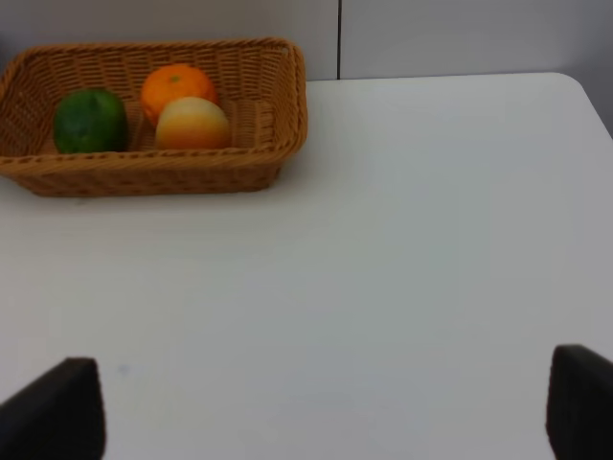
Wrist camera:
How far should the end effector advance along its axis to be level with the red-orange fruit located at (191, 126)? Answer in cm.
For the fingertips to be even with the red-orange fruit located at (191, 126), the arm must advance 40.2 centimeters.

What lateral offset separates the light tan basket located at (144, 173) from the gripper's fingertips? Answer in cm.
The TCP must translate sideways to align with the light tan basket located at (144, 173), by 14.5 centimeters to the left.

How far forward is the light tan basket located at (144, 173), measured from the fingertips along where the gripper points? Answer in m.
The approach depth from the fingertips to the light tan basket located at (144, 173) is about 0.391 meters.

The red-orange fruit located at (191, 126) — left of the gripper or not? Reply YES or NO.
YES

